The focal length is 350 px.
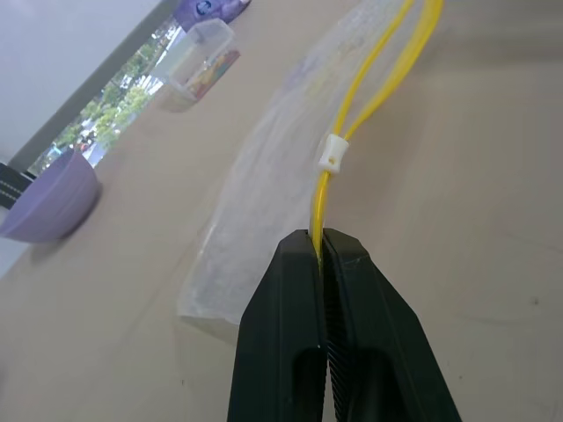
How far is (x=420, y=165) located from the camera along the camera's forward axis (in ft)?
0.462

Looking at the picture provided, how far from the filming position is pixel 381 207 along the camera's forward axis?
13.7 centimetres

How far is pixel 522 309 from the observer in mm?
93

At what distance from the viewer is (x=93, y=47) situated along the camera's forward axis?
2.064 feet

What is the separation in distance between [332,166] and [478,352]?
2.80 inches

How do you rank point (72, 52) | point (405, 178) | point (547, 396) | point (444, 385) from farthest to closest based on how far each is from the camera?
point (72, 52) → point (405, 178) → point (547, 396) → point (444, 385)

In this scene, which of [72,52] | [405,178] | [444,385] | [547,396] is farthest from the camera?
[72,52]

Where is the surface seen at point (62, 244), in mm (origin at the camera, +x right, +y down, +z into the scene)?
(-217, 31, 345)

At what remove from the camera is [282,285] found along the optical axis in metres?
0.069

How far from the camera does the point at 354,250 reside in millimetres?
79

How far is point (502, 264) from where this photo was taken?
0.338ft

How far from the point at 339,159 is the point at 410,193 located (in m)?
0.033

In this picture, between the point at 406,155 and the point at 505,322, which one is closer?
the point at 505,322

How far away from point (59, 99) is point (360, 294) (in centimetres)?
71.8

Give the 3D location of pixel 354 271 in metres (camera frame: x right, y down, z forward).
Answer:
(0.015, 0.012, 0.072)

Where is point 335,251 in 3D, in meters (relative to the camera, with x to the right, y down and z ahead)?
(0.012, 0.008, 0.078)

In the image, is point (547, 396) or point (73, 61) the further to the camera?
point (73, 61)

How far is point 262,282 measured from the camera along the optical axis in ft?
0.244

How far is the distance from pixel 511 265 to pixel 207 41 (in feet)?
1.450

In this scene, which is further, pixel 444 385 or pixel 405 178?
pixel 405 178

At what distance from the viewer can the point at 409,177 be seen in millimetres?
140

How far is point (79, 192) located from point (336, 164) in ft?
1.091
